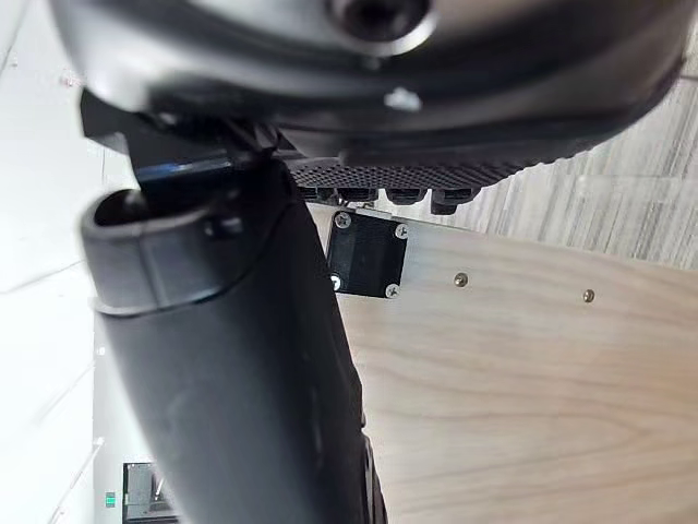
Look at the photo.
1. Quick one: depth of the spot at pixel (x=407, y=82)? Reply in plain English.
The distance from the camera to the spot at pixel (x=407, y=82) is 1.7 inches.
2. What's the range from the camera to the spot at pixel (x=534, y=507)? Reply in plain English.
Seen from the camera, the spot at pixel (x=534, y=507) lies at a depth of 9.1 inches.
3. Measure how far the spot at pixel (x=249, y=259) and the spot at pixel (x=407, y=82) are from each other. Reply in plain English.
The Euclidean distance from the spot at pixel (x=249, y=259) to the spot at pixel (x=407, y=82) measures 1.3 inches.
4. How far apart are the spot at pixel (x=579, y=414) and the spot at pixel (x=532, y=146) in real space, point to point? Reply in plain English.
As the crow flies, the spot at pixel (x=579, y=414) to the spot at pixel (x=532, y=146) is 9.6 inches.
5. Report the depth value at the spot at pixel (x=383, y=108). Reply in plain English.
From where the picture was taken, the spot at pixel (x=383, y=108) is about 1.9 inches away.
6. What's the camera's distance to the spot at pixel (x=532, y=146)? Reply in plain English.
Looking through the camera, the spot at pixel (x=532, y=146) is about 2.1 inches away.
